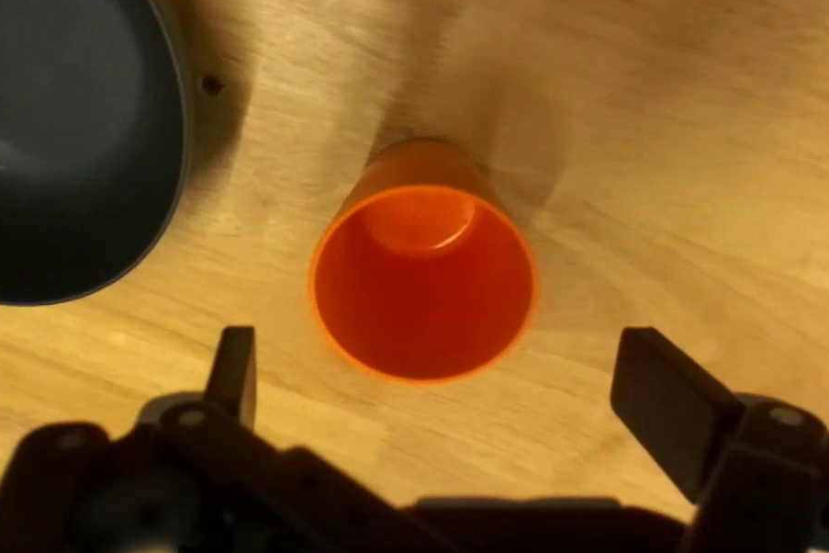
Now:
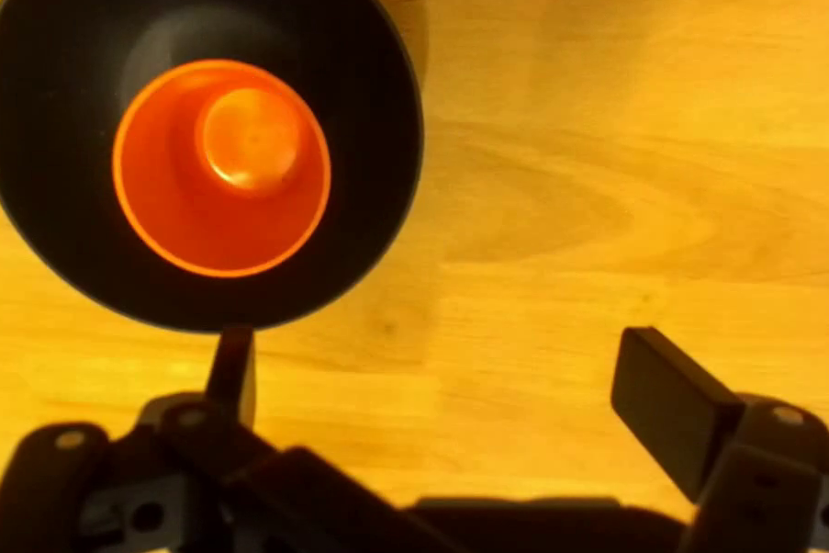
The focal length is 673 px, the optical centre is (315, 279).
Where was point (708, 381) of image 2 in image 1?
on the gripper
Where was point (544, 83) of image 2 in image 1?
[579, 147]
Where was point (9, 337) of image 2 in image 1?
out of view
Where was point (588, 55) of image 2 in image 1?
[634, 130]
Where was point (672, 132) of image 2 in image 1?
[702, 239]
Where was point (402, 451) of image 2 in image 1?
hidden
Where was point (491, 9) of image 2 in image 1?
[543, 51]
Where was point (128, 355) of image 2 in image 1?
[68, 310]
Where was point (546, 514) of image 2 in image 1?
on the gripper
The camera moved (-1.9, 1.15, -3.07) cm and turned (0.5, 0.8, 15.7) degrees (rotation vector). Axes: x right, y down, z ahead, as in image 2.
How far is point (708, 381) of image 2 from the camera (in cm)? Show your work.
In image 1: it moves with the camera, so can't triangulate
Depth by eye ~ 13.0 cm
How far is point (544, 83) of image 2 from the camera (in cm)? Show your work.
In image 1: (579, 147)
Lens distortion: small
Without the rotation = (579, 147) rotated by (-0.5, -0.8, -15.7) degrees = (523, 89)
Shift in x = 523 - 544 = -21 px
Pixels from centre = 523 - 315 = 208 px
Depth = (focal length * move right - pixels from centre * move ahead) / shift = (673 * (-1.9) - 208 * (-3.07)) / (-21) = (-1278.7 - (-638.56)) / (-21) = -640.14 / (-21) = 30.5 cm
